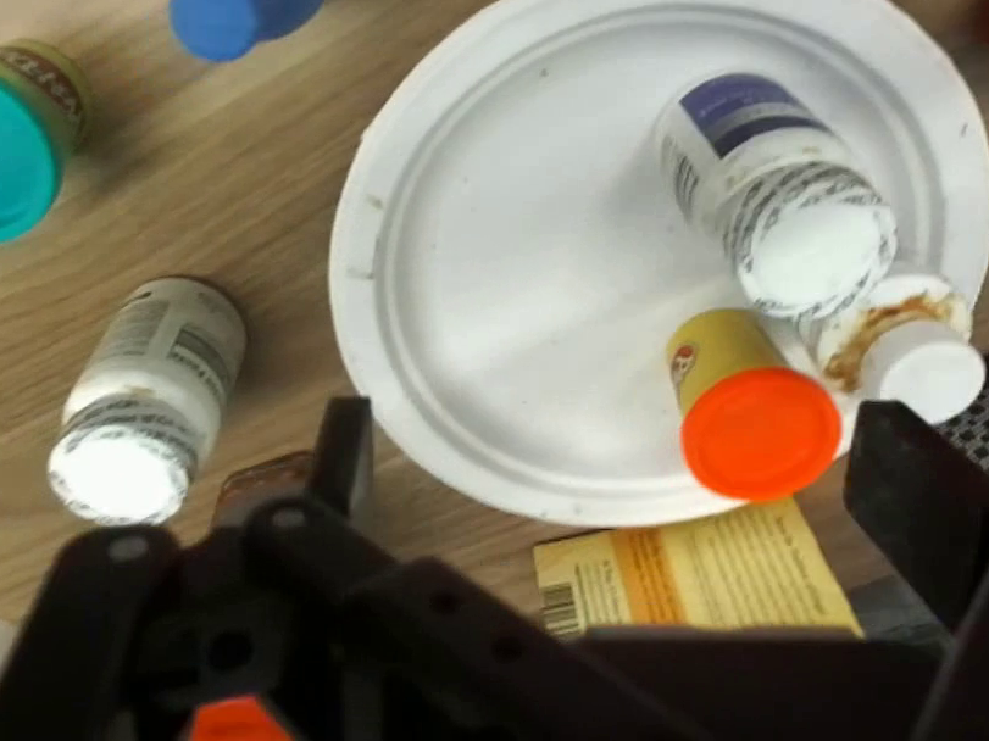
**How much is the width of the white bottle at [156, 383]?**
The white bottle at [156, 383]: about 4.3 cm.

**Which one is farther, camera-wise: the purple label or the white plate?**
I'd go with the white plate.

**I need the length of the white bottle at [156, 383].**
around 8.8 cm

